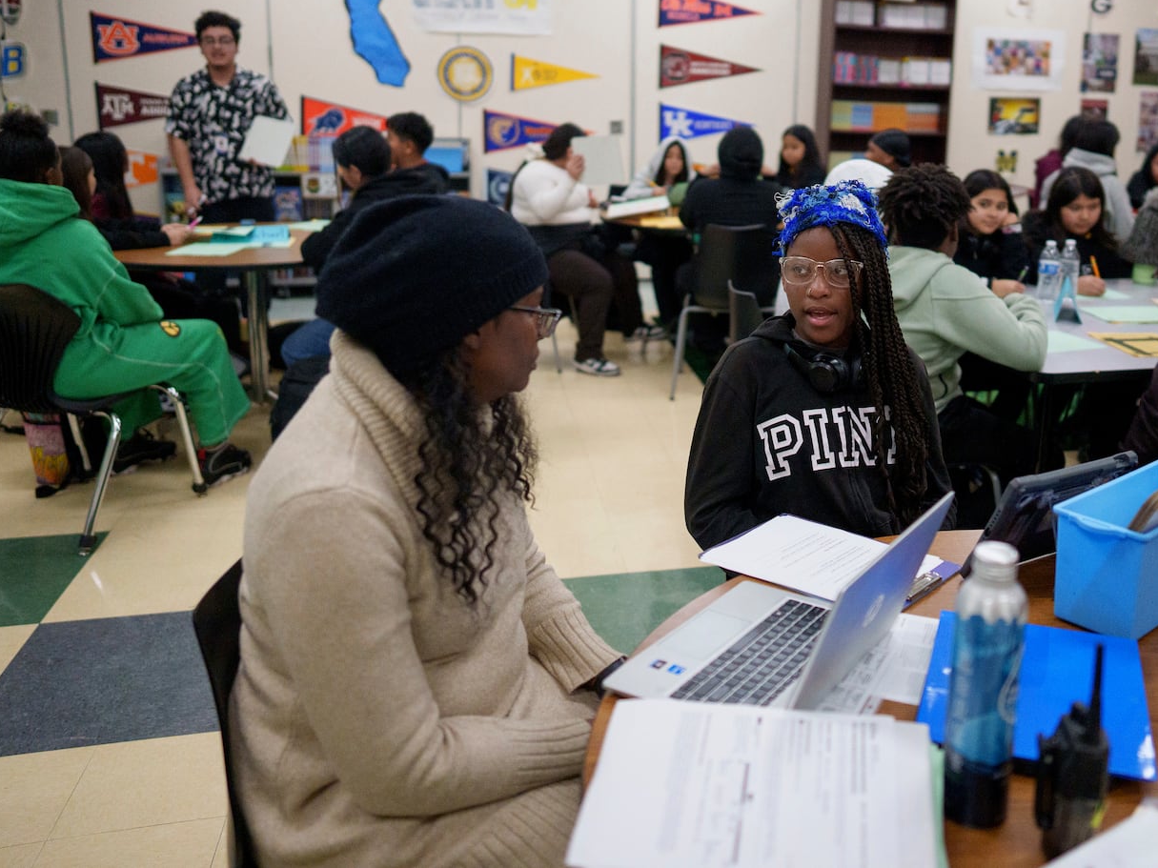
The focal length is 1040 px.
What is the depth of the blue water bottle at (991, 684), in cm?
89.9
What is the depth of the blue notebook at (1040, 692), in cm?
113.1
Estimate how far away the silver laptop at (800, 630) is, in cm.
117.2
